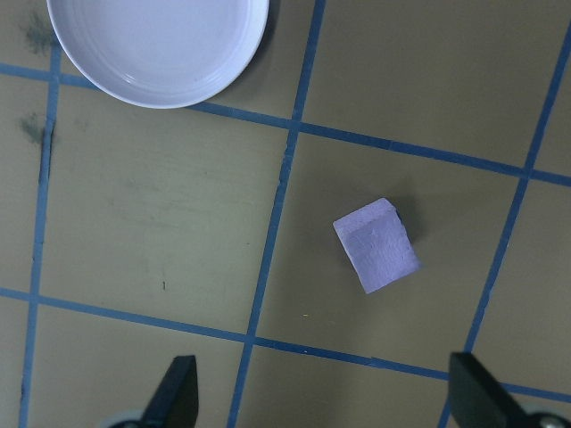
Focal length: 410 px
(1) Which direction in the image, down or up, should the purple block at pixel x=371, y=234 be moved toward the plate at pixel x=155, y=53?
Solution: up
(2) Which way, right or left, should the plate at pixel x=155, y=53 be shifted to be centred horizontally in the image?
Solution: right
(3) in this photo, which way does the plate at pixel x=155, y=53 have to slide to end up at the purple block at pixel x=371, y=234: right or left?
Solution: right
